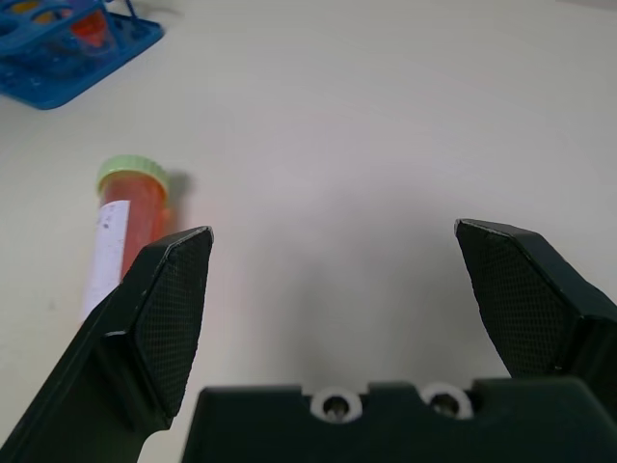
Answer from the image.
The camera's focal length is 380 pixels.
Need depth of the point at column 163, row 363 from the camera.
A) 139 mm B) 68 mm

B) 68 mm

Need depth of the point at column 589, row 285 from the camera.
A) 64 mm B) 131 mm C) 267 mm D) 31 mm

A) 64 mm

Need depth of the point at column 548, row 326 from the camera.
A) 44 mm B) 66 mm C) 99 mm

B) 66 mm

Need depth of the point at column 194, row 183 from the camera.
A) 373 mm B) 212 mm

B) 212 mm

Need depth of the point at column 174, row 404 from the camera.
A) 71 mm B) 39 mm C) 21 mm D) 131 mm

A) 71 mm

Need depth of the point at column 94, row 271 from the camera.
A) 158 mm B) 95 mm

A) 158 mm

